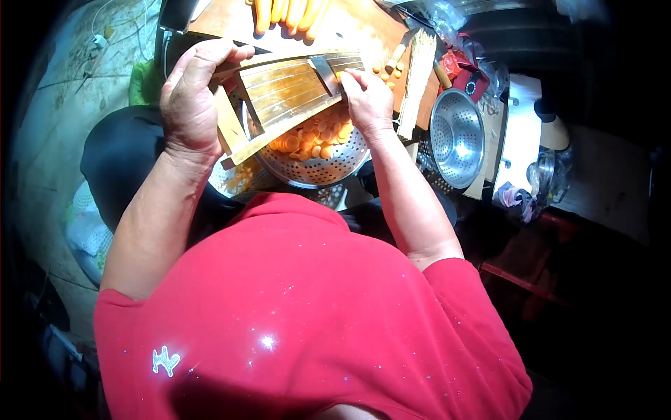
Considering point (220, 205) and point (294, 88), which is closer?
point (294, 88)

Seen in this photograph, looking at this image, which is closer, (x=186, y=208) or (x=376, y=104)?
(x=186, y=208)

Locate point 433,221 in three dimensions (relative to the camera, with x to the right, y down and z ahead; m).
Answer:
(0.131, 0.027, 0.276)

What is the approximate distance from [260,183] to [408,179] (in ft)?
1.642

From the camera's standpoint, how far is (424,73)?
19.18 inches

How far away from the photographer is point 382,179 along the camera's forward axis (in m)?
0.317

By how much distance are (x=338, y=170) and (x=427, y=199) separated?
0.307 metres

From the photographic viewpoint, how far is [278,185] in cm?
67.0

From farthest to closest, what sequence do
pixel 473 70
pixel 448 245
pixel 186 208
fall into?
pixel 473 70 > pixel 448 245 > pixel 186 208

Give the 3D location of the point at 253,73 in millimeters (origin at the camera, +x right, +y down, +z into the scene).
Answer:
(-89, -135, 186)

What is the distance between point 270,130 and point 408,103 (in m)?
0.444

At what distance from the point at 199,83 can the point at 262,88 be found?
0.089 m

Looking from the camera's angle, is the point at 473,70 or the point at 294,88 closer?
the point at 294,88

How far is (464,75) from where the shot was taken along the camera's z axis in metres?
0.610

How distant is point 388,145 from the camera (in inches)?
11.81

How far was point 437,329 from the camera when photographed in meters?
0.150

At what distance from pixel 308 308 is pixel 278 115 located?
194 millimetres

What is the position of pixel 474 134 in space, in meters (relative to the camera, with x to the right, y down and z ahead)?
(0.582, -0.283, 0.751)

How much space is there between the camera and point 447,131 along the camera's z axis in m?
0.784

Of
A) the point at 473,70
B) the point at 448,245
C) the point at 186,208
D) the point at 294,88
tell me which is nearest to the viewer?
the point at 186,208

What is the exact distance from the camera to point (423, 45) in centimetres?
45.8

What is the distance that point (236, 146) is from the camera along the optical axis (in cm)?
17.7

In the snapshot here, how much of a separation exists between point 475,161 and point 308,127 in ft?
2.271
